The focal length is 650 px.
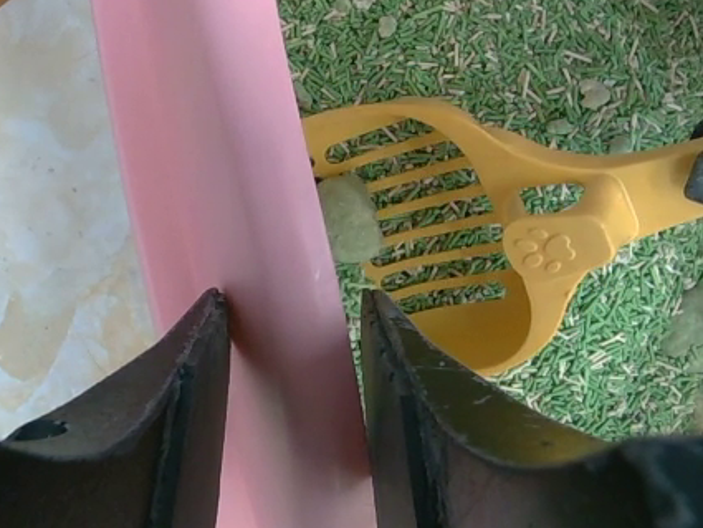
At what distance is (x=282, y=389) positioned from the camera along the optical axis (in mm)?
126

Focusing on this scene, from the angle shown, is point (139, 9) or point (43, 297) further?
point (43, 297)

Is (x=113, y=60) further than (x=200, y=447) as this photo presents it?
Yes

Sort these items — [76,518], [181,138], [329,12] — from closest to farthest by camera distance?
[76,518] → [181,138] → [329,12]

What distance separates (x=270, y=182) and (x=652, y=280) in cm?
20.0

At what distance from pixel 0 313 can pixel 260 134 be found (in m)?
0.169

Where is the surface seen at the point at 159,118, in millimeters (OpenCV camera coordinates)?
(-49, -37, 161)

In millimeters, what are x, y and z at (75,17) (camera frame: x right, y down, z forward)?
(-104, -93, 230)

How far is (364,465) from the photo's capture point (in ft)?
0.431

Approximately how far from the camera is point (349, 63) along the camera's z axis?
0.244m

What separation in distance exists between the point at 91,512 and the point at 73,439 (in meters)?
0.020

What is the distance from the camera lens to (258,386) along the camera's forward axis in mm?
136

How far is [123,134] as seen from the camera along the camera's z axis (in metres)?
0.170

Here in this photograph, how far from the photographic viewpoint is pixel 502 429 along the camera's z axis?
0.250ft

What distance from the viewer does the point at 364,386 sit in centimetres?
12.8

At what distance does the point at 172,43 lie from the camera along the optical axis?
0.136 metres

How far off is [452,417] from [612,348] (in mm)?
208

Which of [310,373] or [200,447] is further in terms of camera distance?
[310,373]

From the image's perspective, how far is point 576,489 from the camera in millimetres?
42

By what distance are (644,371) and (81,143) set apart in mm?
247

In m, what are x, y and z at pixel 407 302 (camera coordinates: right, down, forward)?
(0.021, 0.014, 0.250)

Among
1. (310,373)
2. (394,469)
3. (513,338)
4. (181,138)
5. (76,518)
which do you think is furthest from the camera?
(513,338)

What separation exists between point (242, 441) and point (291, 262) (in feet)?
0.216
